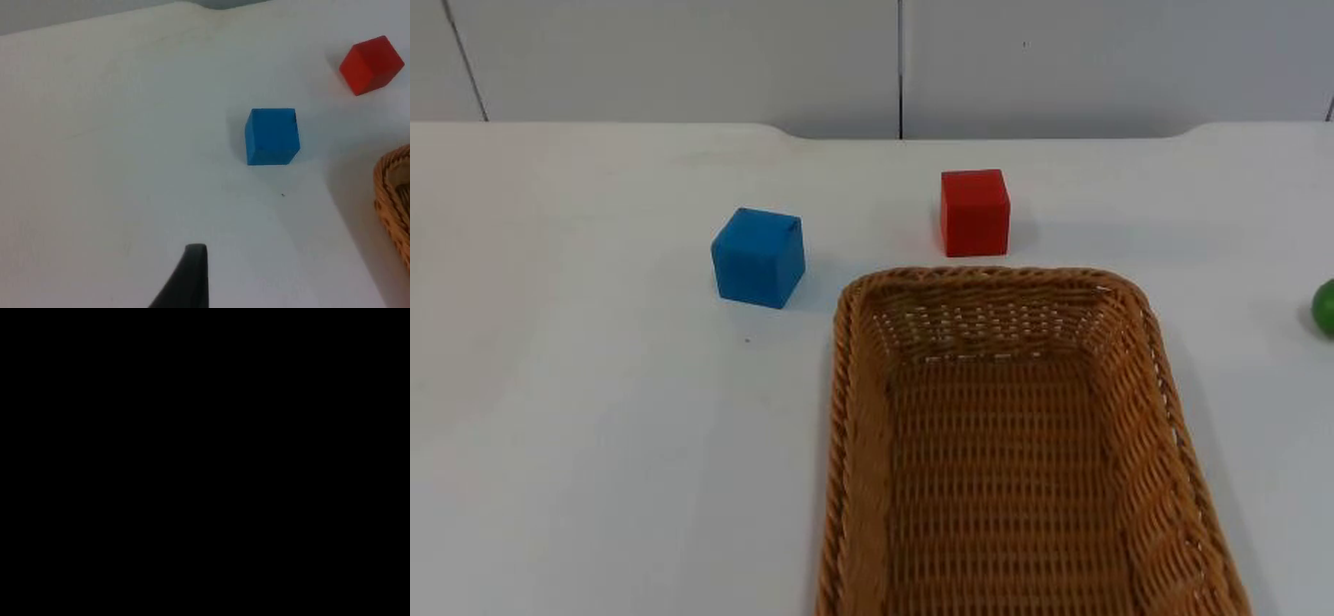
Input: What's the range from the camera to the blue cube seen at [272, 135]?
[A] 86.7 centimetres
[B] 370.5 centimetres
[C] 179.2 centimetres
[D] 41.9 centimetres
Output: [D]
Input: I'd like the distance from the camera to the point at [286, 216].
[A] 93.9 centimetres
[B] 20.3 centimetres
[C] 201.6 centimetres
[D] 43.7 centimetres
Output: [D]
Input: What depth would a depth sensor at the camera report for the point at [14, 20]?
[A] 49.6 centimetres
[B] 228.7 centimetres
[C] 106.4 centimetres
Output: [A]
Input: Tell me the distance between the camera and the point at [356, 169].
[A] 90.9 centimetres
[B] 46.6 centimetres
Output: [B]
